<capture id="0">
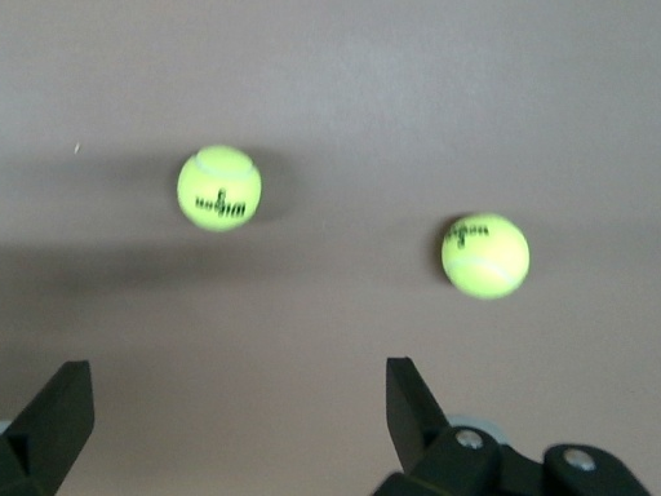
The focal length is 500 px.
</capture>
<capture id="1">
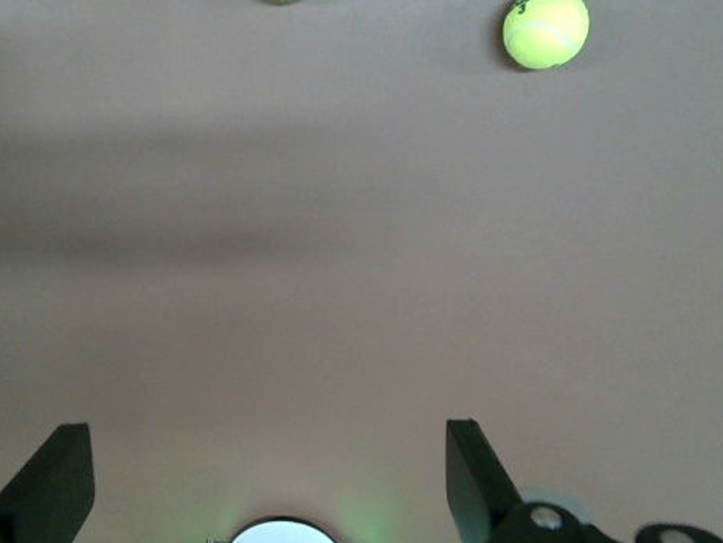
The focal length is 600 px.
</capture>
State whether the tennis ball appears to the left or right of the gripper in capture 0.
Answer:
Left
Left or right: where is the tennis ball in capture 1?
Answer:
Right
